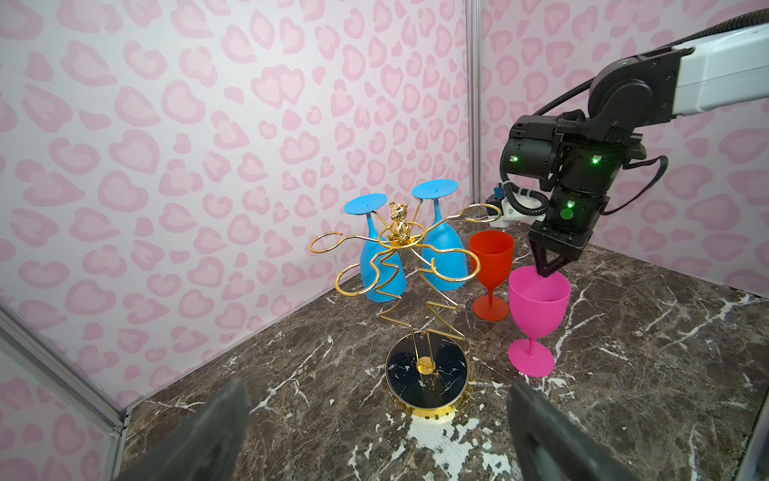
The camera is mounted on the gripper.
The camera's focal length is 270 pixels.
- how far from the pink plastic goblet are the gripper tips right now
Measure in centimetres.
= 38.3
